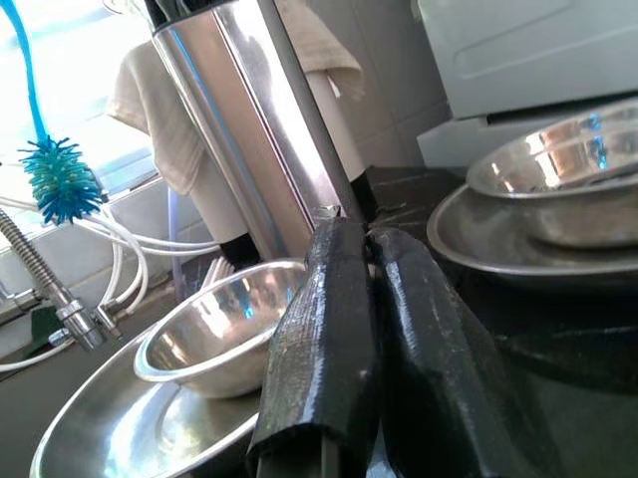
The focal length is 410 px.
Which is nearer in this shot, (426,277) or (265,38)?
(426,277)

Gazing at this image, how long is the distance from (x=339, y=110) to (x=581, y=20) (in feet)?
0.830

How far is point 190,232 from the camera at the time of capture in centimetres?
57.2

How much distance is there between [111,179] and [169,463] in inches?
19.85

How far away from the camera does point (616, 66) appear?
1.008 ft

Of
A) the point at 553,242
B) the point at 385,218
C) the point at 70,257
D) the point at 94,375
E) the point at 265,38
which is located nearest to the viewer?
the point at 553,242

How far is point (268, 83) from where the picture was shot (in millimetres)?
355

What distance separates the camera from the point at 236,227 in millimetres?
483

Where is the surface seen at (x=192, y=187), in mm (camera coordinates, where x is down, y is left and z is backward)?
(-55, 144, -456)

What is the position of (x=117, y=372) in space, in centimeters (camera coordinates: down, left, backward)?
(10.0, 14.5, -28.5)

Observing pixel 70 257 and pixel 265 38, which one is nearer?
pixel 265 38

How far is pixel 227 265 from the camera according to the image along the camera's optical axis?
0.460 metres

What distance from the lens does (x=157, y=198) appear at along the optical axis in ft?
1.828

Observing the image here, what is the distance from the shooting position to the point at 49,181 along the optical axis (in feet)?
1.294

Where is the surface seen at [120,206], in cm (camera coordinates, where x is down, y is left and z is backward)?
(-4.1, 27.9, -55.5)

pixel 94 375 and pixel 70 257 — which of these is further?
pixel 70 257

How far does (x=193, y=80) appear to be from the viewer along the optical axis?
34.8 cm

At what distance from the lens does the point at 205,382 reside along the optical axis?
221 millimetres

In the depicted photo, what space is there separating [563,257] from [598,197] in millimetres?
42

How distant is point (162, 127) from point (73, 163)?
98 mm

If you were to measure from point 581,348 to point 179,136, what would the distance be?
0.410 m

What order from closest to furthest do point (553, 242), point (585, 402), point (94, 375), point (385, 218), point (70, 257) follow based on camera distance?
point (585, 402), point (553, 242), point (94, 375), point (385, 218), point (70, 257)

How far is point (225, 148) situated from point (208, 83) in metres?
0.058
